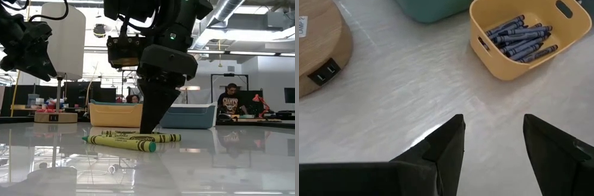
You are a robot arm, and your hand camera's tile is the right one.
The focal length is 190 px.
| TCP lateral offset to the yellow bin @ column 531, row 31 | Right: 0.072 m. |
| the yellow bin @ column 531, row 31 distance to camera | 0.290 m. |
| required vertical end effector shift to the yellow bin @ column 531, row 31, wrist frame | Up: 0.039 m. |
